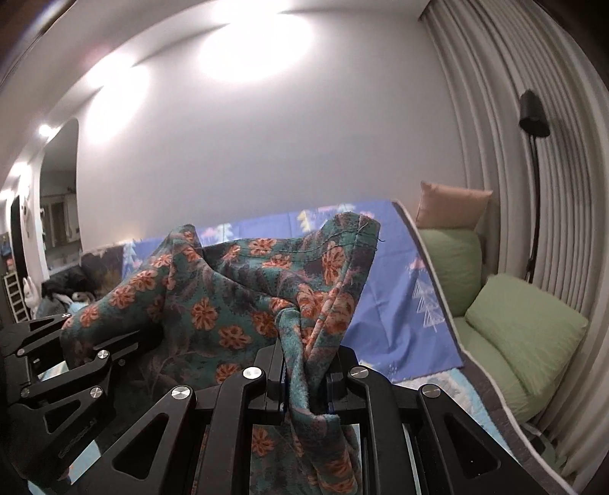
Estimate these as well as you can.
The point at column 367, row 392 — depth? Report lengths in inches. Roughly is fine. Depth: 3 in.
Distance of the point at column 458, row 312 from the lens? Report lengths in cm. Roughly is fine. Its depth is about 94 cm.
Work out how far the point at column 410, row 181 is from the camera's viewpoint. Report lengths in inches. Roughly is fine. I'd estimate 44 in.
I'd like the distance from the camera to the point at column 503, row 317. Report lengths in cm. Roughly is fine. Estimated at 66 cm.
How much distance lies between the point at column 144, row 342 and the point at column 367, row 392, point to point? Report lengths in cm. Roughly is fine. About 12 cm, straight-line.
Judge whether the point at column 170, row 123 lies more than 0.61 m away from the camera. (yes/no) yes
